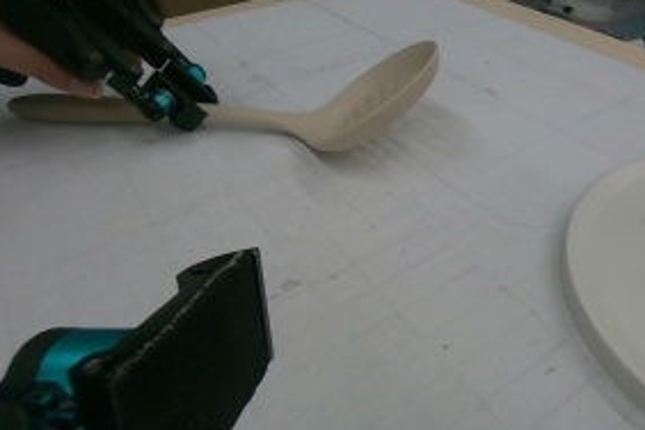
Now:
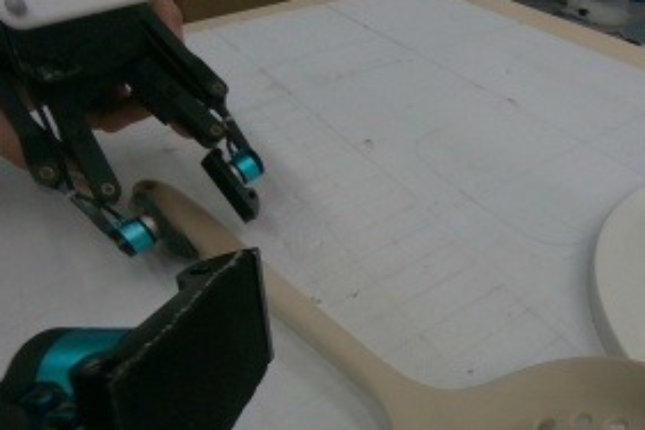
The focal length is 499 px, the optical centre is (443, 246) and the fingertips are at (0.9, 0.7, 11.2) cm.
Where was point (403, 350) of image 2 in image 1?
[380, 327]
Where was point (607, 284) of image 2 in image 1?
[578, 263]
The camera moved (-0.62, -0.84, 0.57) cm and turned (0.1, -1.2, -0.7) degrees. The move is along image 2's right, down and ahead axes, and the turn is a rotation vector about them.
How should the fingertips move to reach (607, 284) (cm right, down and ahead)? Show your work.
Match in image 1: (578, 263)
Lens distortion: small
Corrected for the turn = (578, 263) rotated by (-0.1, 1.2, 0.7) degrees = (589, 266)
Parallax in x = 589 - 607 = -18 px
Pixels from centre = 589 - 443 = 146 px
Depth = (focal length * move right - pixels from centre * move ahead) / parallax = (499 * (-0.62) - 146 * 0.57) / (-18) = (-309.38 - 83.22) / (-18) = -392.6 / (-18) = 21.8 cm
Right of the camera = (x - centre x) * depth / focal length = (607 - 443) * 21.8 / 499 = 7.2 cm
Down from the camera = (y - centre y) * depth / focal length = (284 - 246) * 21.8 / 499 = 1.7 cm
From the fingertips = (right, down, depth) - fingertips = (7.2, 1.7, 21.8) - (0.9, 0.7, 11.2) = (6.3, 1.0, 10.6) cm
Between the fingers? no
